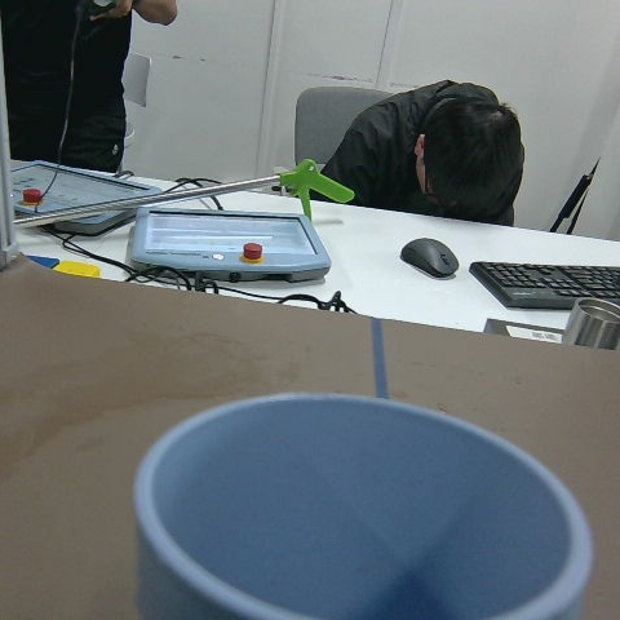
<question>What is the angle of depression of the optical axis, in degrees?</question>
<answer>28°</answer>
